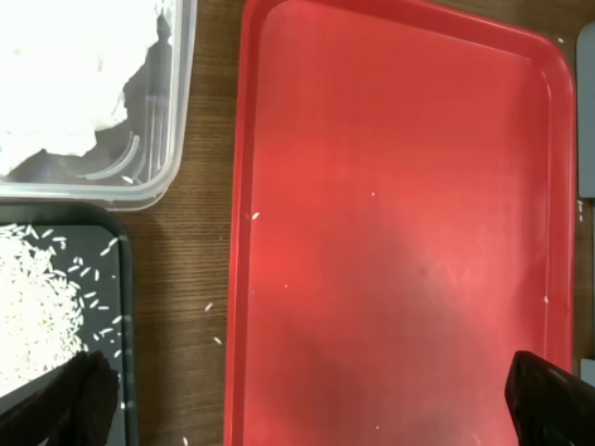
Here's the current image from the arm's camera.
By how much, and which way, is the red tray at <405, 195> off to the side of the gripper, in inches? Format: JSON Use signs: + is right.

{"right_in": 2.8}

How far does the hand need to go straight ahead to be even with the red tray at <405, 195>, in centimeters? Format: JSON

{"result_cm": 22.3}

